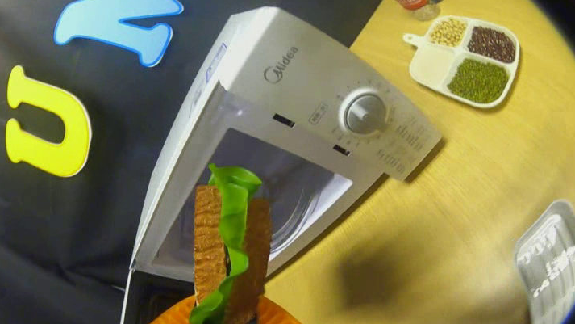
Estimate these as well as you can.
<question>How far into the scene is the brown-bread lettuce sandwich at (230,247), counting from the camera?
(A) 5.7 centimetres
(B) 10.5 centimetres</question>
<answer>B</answer>
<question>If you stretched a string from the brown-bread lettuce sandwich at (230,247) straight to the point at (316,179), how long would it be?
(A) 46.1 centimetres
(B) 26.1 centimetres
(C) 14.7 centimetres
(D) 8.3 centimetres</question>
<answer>B</answer>
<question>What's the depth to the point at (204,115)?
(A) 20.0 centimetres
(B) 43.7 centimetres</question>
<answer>A</answer>
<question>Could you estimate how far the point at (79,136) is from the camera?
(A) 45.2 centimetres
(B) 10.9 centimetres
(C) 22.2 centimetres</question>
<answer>A</answer>
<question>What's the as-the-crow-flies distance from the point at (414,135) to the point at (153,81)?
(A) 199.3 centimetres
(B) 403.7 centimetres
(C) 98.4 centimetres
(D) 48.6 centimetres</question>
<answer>D</answer>
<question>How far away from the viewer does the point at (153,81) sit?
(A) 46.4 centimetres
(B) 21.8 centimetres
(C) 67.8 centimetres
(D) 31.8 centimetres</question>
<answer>A</answer>
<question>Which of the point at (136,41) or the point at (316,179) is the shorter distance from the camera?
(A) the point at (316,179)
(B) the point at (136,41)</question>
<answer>A</answer>
